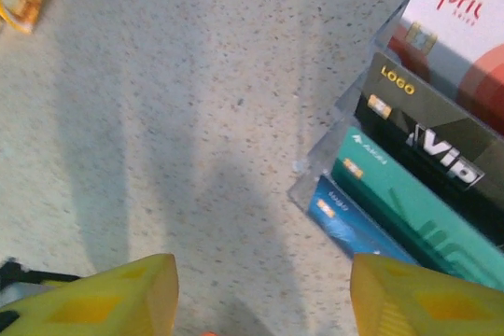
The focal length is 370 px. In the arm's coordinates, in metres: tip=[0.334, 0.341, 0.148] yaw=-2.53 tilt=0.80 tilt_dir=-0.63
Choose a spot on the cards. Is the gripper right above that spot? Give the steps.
Cards: pixel (434, 151)
Spot straight below the gripper: (336, 255)
Offset right in the image ≈ 0.051 m
Offset up in the image ≈ 0.042 m
Image right, in the arm's axes = (cos(yaw), sin(yaw)) = (cos(-2.53), sin(-2.53)) = (-0.819, -0.574)
Image up, in the arm's axes = (-sin(yaw), cos(yaw)) = (0.574, -0.819)
Move = offset right × image right + offset up × image up = 0.051 × (-0.819, -0.574) + 0.042 × (0.574, -0.819) = (-0.018, -0.064) m
New position = tip + move = (0.334, 0.341) + (-0.018, -0.064) = (0.316, 0.277) m
Length of the move = √((-0.018)² + (-0.064)²) = 0.066 m
Lined up (within 0.02 m)? 0.066 ≥ 0.02, so no
